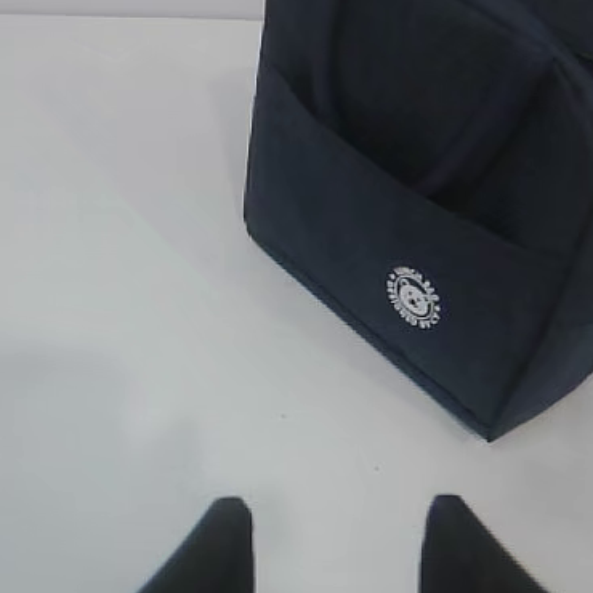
The sideways correction needed to align the end effector with the bag at [484, 162] is 6.3 cm right.
The round white logo lies to the gripper's right.
In the pointing direction, the distance still to close between the jaws and the bag at [484, 162] is 22.8 cm.
